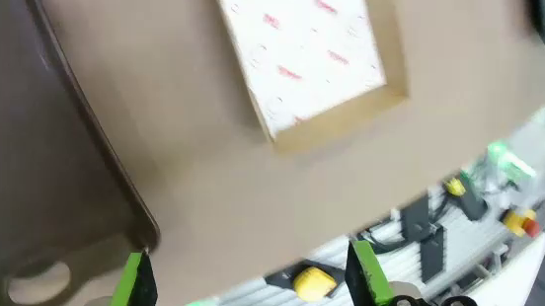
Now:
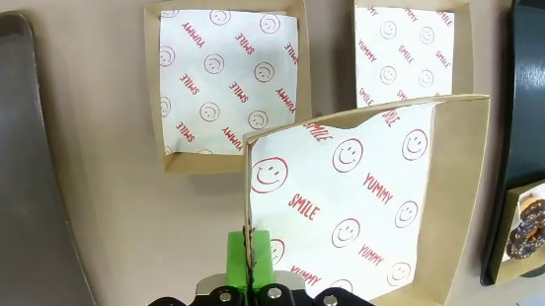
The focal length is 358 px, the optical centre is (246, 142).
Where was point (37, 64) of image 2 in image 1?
out of view
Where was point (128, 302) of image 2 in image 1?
[168, 164]
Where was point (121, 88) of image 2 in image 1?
out of view
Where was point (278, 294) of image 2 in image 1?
on the gripper
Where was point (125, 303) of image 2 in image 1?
[164, 167]
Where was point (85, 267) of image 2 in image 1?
[93, 129]
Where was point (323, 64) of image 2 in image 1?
out of view
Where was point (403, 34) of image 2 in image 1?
out of view
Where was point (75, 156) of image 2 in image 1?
out of view
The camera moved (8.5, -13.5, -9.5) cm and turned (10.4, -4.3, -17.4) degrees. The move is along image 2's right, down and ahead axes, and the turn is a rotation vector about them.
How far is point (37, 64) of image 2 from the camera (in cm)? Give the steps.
Match in image 1: out of view, so can't triangulate
Estimated depth ~ 28.4 cm
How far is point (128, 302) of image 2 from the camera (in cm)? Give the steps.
Match in image 1: (168, 164)
Lens distortion: too large to triangulate
Estimated depth ~ 37.3 cm
